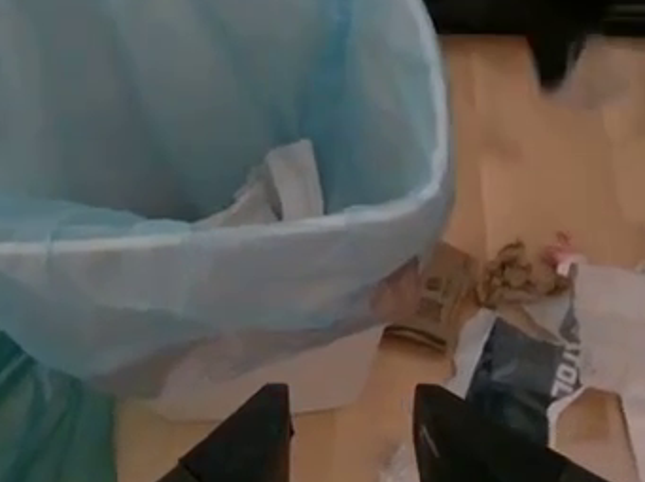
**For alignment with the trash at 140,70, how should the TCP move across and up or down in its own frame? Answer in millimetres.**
109 mm left, then 62 mm up

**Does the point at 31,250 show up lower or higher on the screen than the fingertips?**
higher

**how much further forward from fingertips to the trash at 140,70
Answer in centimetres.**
around 29.9 cm

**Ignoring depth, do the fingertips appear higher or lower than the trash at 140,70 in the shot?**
lower

